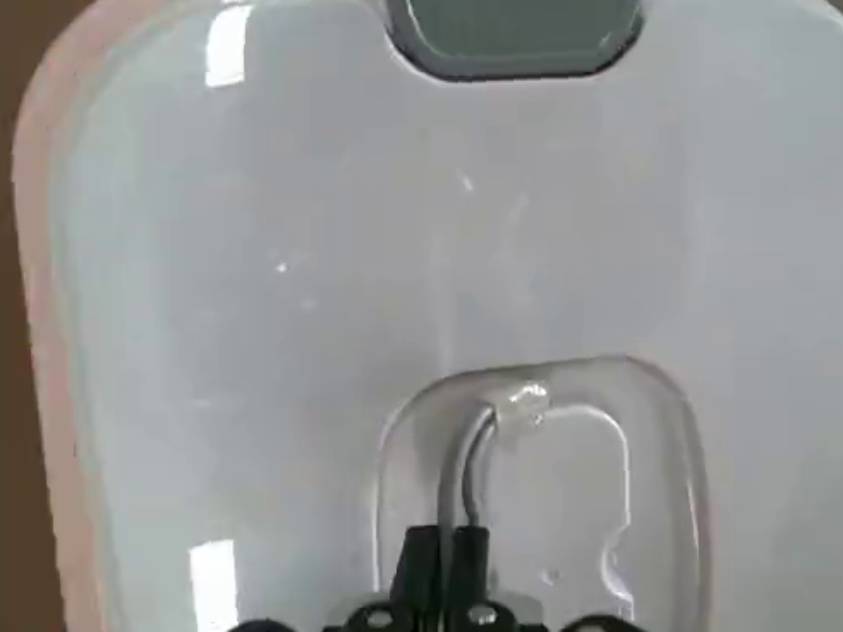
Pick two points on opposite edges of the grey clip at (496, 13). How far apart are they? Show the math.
Real size ≈ 6.4 cm
Edge pixels: (389, 16), (638, 10)
Apparent size = √((638 - 389)² + (16 - 10)²) = 249 px
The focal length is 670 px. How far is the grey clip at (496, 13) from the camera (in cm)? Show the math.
Distance = focal length × real size / apparent size = 670 × 6.4 / 249 = 17.2 cm
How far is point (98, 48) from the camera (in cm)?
15.6
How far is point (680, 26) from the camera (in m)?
0.182
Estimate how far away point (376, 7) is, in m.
0.166
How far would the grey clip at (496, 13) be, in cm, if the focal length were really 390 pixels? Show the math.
Distance = focal length × real size / apparent size = 390 × 6.4 / 249 = 10.0 cm
